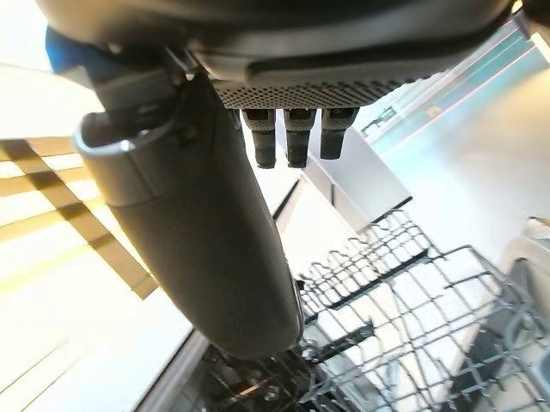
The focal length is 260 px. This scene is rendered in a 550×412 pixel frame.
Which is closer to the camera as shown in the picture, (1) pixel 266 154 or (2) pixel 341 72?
(2) pixel 341 72

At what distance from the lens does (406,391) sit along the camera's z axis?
0.403m

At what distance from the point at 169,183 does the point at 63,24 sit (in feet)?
0.099

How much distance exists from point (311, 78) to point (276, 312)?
0.064 metres

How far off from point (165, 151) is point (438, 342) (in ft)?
1.686

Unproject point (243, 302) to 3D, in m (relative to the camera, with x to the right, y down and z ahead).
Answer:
(-0.008, 0.024, 0.072)

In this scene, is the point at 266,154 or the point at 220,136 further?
the point at 266,154

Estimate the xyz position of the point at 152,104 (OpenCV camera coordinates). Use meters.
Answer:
(-0.022, -0.020, 0.048)

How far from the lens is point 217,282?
2.61 inches

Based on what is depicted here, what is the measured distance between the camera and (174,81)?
47mm

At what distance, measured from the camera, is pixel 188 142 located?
2.01 inches

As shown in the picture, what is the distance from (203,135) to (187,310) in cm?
4.6

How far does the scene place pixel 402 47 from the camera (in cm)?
5.5

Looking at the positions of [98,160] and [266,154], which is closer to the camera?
[98,160]

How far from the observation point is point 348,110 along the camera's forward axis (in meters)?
0.112

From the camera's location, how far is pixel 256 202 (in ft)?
0.224

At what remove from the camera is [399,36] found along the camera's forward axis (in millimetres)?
53
